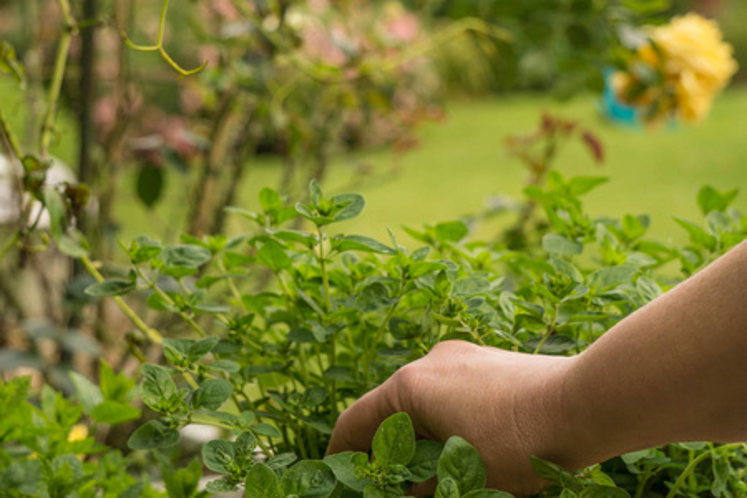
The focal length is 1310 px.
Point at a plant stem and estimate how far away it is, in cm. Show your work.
Pixel: (332, 339)
Opposite edges: (321, 228), (334, 422)
Apparent span = sqrt((334 - 321)^2 + (422 - 228)^2) = 194 px
Real span: about 9.9 cm
Depth = focal length * real span / apparent span = 1310 * 9.9 / 194 = 66.9 cm
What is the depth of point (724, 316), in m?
0.517
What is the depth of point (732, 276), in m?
0.520
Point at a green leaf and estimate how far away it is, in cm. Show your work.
Pixel: (361, 244)
Opposite edges: (332, 241), (395, 251)
Apparent span = sqrt((395 - 332)^2 + (251 - 241)^2) = 64 px
Real span: about 3.0 cm
Depth = focal length * real span / apparent span = 1310 * 3.0 / 64 = 61.4 cm
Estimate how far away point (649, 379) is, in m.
0.532
